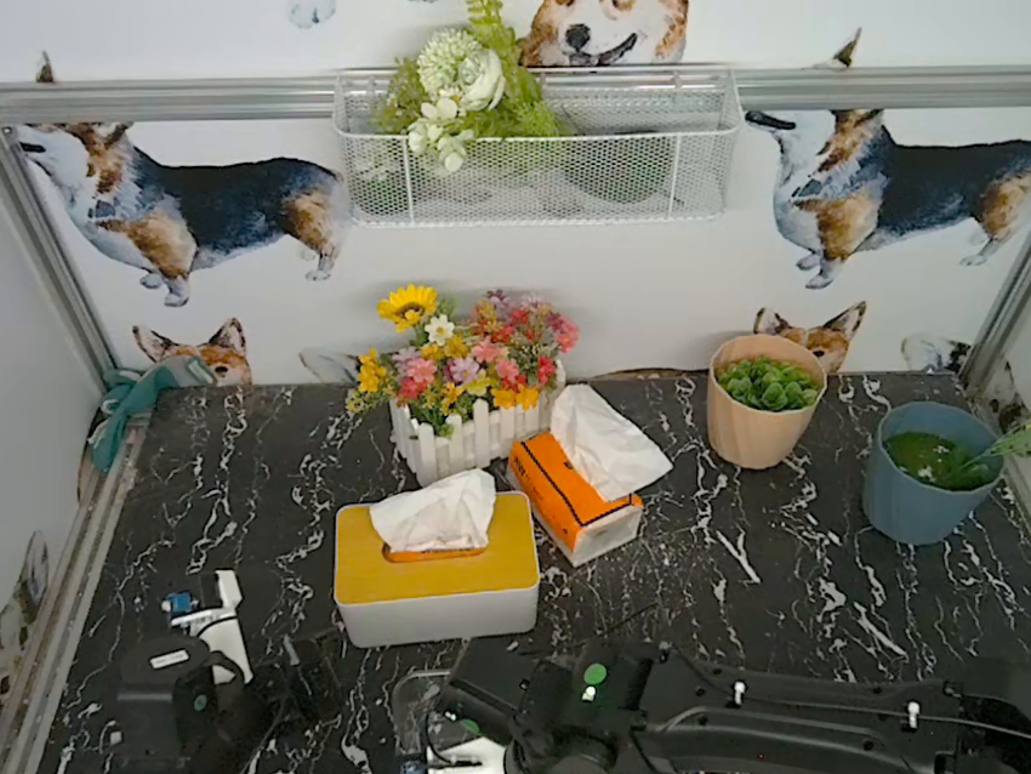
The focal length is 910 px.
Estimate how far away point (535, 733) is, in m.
0.613
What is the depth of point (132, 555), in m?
1.072
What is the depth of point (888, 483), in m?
0.999
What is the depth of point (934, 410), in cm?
105.5
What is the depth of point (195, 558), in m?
1.070
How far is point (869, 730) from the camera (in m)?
0.491
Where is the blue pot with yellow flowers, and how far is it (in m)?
(934, 466), 1.051 m
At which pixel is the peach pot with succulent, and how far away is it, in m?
(764, 390), 1.045 m
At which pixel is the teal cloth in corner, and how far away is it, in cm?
(127, 390), 120.9 cm
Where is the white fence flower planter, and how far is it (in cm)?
(461, 386), 103.5 cm
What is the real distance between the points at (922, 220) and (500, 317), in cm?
52.8
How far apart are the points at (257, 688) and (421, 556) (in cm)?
28.7
